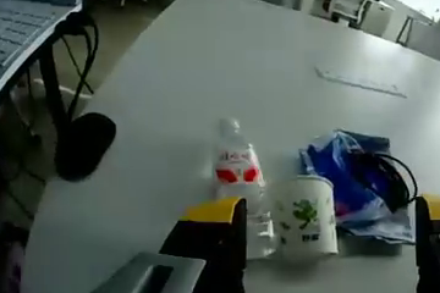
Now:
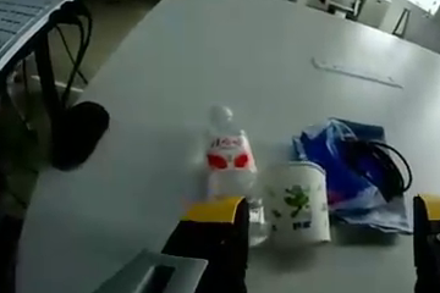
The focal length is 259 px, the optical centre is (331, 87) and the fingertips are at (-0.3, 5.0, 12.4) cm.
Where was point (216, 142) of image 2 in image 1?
[225, 155]
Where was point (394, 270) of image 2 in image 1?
[398, 278]
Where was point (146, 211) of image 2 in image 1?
[151, 220]
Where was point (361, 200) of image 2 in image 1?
[366, 212]
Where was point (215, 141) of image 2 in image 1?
[224, 154]
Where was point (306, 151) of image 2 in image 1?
[313, 164]
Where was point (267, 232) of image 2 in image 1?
[276, 245]
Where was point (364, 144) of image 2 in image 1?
[370, 156]
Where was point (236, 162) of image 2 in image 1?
[245, 176]
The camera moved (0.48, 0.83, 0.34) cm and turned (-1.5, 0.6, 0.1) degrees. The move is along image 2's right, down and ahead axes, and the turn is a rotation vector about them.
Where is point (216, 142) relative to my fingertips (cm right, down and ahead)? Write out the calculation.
Match in image 1: (225, 155)
Lens distortion: too large to triangulate
Estimated depth ≈ 24.5 cm
Right of the camera ≈ -11.9 cm
Down from the camera ≈ 5.7 cm
Offset = (right, down, depth) - fingertips = (-11.9, 5.7, 24.5) - (-0.3, 5.0, 12.4) = (-11.6, 0.7, 12.1) cm
Between the fingers? no
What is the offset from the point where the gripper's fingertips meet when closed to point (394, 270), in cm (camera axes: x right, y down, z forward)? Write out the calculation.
Match in image 1: (398, 278)
Lens distortion: too large to triangulate
Estimated depth ≈ 24.5 cm
Right of the camera ≈ 7.5 cm
Down from the camera ≈ 21.8 cm
Offset = (right, down, depth) - fingertips = (7.5, 21.8, 24.5) - (-0.3, 5.0, 12.4) = (7.8, 16.8, 12.1) cm
Between the fingers? no
